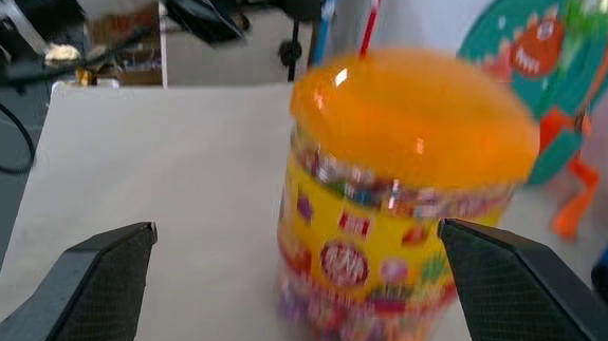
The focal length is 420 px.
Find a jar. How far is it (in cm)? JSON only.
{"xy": [407, 139], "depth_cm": 21.4}
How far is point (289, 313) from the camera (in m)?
0.335
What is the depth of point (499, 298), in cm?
7.8
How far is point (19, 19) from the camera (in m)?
0.309
